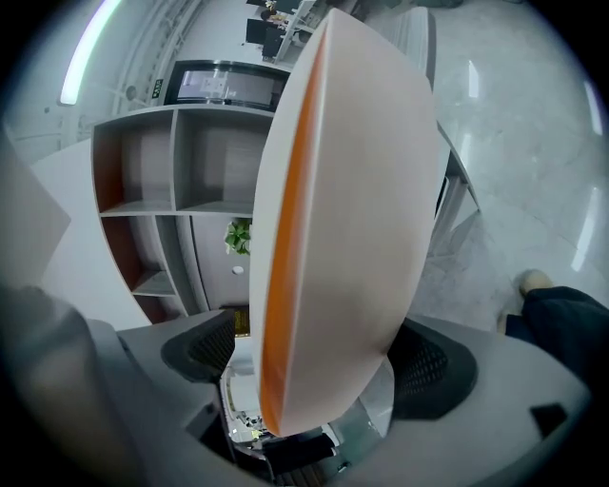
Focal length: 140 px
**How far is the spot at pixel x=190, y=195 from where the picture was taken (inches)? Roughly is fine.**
14 inches or so.

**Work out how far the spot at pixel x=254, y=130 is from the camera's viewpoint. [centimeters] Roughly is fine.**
It's 36 centimeters away.

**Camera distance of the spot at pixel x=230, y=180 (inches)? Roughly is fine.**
16 inches from the camera.

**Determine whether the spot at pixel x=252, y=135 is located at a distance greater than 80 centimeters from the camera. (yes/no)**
no

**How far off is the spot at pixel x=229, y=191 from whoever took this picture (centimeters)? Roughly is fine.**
Around 43 centimeters.

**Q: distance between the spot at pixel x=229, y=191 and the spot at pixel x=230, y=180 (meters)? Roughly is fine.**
They're about 0.04 meters apart.

